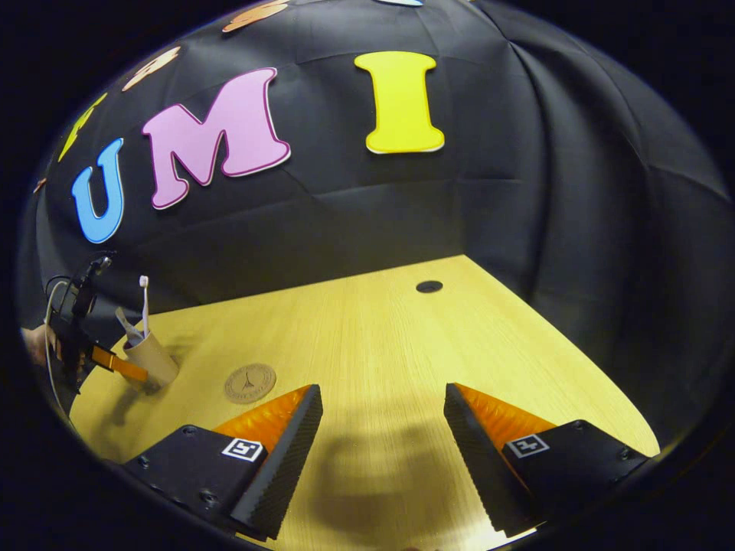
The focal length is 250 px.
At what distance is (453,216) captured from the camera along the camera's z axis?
0.52 metres

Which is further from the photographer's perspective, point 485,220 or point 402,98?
point 485,220

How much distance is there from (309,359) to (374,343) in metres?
0.10

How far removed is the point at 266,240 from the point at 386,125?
381 mm

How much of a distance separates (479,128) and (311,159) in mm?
372

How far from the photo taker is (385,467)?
0.15 m

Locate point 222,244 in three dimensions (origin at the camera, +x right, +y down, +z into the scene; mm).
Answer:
(-345, -86, 510)

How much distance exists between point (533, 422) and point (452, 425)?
0.05m

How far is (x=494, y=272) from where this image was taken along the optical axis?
1.896 feet

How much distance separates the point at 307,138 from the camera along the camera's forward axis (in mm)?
408

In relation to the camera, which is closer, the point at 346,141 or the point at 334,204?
the point at 346,141

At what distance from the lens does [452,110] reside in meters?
0.39

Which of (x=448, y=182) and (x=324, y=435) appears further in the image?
(x=448, y=182)

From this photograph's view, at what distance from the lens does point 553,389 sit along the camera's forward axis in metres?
0.18

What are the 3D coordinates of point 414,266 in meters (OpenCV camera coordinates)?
(0.111, -0.024, 0.573)

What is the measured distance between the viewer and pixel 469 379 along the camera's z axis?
0.23m

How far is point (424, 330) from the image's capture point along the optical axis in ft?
1.10

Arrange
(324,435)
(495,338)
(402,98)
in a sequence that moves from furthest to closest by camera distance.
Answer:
(402,98), (495,338), (324,435)

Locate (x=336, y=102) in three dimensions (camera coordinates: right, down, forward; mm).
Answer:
(-63, -389, 371)

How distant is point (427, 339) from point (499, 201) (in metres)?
0.41

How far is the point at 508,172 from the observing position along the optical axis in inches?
17.83

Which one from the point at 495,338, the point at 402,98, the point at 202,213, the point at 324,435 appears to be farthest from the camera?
the point at 202,213

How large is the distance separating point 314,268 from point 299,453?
510 millimetres
